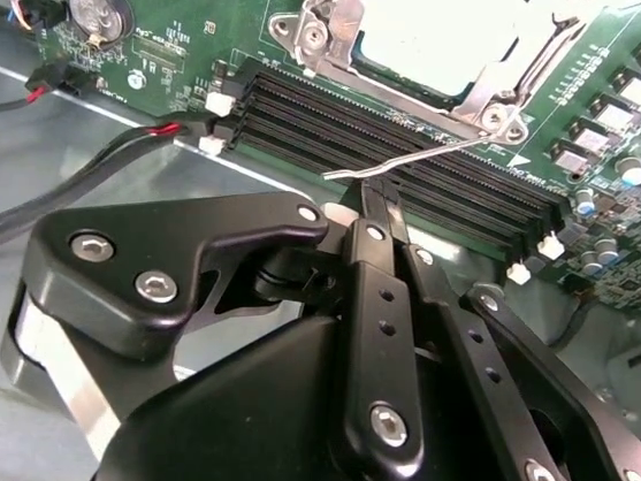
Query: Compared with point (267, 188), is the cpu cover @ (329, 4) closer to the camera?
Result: yes
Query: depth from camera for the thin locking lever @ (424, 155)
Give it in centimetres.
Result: 17.6
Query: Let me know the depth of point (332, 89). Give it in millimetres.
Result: 172
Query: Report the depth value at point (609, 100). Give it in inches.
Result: 5.8
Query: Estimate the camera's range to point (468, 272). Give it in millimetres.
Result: 215
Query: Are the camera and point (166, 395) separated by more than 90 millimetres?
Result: no
